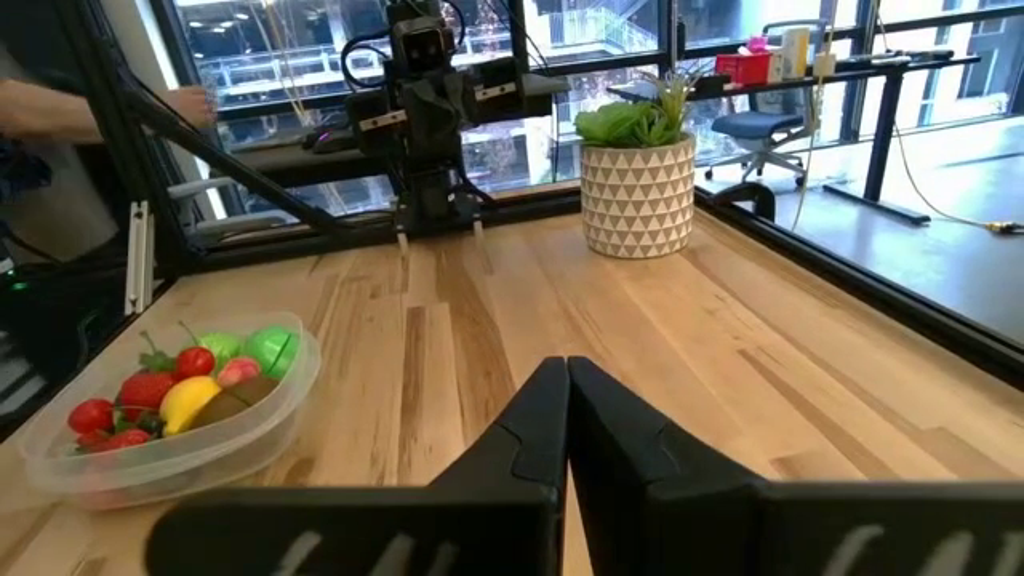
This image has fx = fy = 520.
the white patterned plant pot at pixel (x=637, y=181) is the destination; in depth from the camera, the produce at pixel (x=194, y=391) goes farther
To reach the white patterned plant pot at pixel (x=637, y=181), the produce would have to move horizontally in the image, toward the right.
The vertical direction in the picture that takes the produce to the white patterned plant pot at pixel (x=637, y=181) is up.
